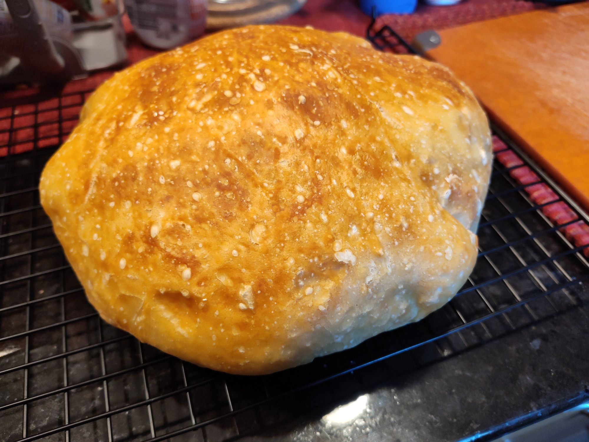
* **depth of the golden brown crust:** 249 mm
* **the spot at pixel (163, 319) z distance from camera:** 249 mm
* **depth of the spot at pixel (298, 243):** 243 mm
* **the golden brown crust at (269, 195) / the spot at pixel (298, 243) distance:** 28 mm
* **camera-to-spot at pixel (238, 356) distance:** 245 mm
